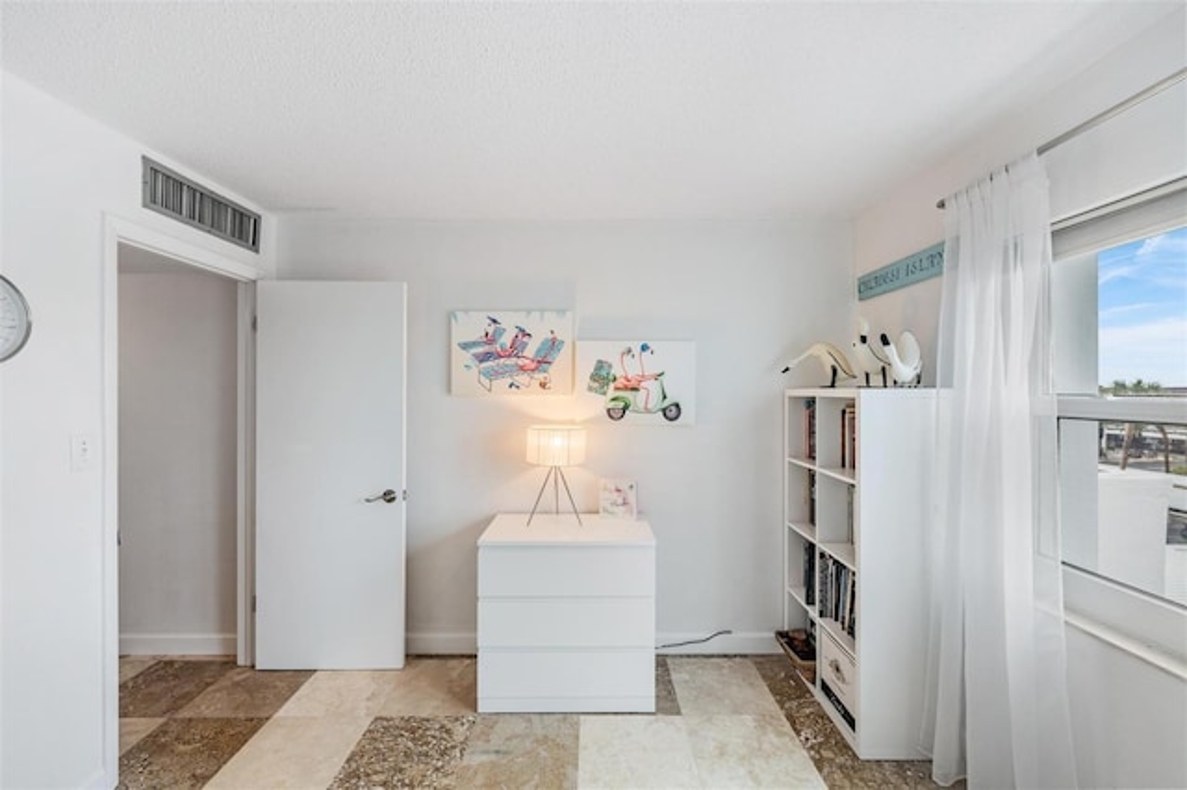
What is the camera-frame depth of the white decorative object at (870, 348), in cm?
232.8
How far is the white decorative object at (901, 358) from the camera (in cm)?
213.5
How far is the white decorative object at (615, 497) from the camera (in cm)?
286.7
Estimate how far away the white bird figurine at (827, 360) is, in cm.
260.0
